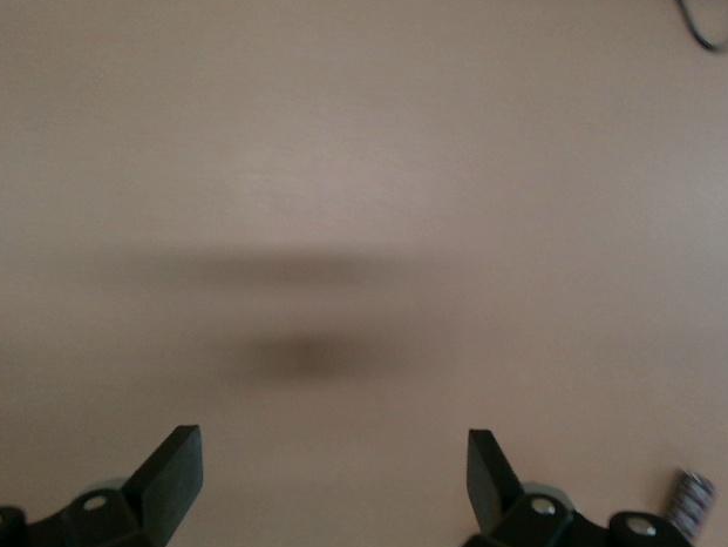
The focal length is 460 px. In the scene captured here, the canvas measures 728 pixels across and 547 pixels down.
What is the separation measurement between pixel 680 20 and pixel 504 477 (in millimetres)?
490

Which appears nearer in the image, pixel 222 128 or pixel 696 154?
pixel 222 128

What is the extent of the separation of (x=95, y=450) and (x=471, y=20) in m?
0.507

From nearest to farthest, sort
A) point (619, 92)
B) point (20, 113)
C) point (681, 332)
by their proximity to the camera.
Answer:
point (20, 113) < point (619, 92) < point (681, 332)

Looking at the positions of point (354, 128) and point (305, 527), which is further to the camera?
point (305, 527)

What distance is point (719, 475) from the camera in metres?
0.479

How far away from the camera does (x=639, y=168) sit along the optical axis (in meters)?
0.429

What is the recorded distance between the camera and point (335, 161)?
1.307 ft

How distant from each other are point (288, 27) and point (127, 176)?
7.28 inches

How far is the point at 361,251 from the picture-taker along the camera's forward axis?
410 mm

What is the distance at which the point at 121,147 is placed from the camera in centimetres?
37.8

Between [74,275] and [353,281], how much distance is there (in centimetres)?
23.8

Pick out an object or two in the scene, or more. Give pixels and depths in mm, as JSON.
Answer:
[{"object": "small metal spring", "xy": [689, 499], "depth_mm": 463}]

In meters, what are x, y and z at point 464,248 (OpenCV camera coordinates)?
(0.093, -0.023, 0.420)

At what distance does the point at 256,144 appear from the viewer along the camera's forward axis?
0.390 m

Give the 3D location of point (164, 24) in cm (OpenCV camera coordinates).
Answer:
(-16.3, -20.4, 37.0)

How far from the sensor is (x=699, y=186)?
0.438 meters

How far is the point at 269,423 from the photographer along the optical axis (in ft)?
1.372
